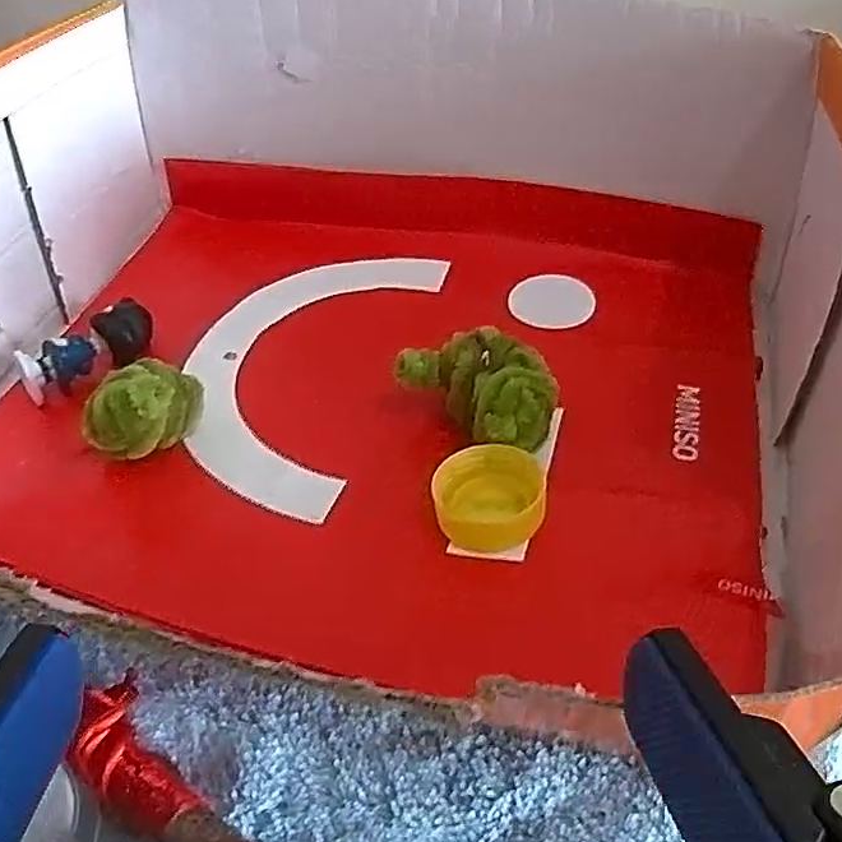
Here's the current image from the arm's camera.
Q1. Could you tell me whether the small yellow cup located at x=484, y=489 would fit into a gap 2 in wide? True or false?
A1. True

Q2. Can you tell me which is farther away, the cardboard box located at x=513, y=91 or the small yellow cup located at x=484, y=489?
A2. Looks like the cardboard box.

